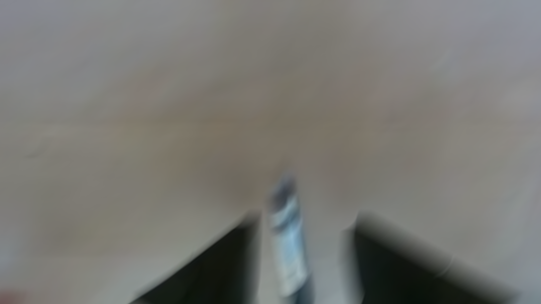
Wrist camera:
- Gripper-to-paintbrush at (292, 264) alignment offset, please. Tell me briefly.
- Shift 0.2cm to the left and 1.5cm down.
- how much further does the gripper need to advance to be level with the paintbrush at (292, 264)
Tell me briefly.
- Still 0.8cm.
